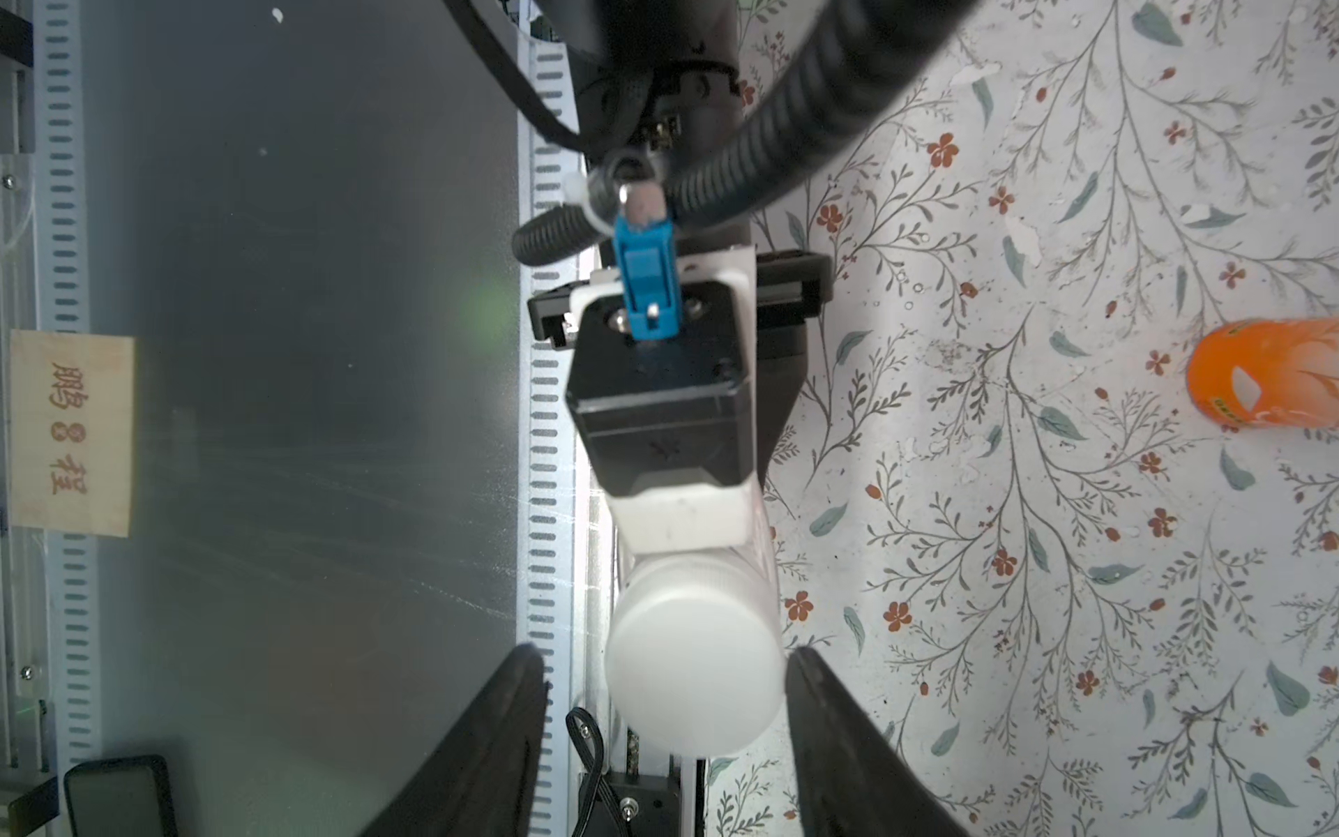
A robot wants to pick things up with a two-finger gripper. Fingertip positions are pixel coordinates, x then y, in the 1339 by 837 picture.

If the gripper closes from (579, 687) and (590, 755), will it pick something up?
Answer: Yes

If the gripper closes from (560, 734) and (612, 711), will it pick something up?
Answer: Yes

